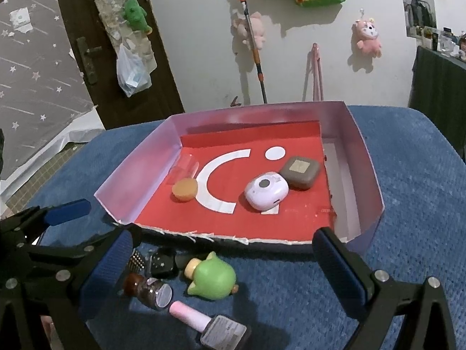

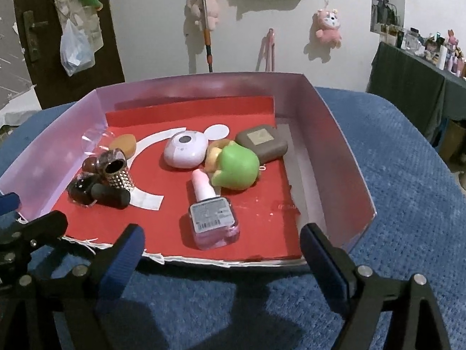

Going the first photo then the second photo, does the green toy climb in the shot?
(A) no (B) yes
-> (B)
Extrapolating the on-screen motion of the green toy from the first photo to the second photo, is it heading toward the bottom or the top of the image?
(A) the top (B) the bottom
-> (A)
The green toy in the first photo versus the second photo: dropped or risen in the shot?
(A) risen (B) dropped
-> (B)
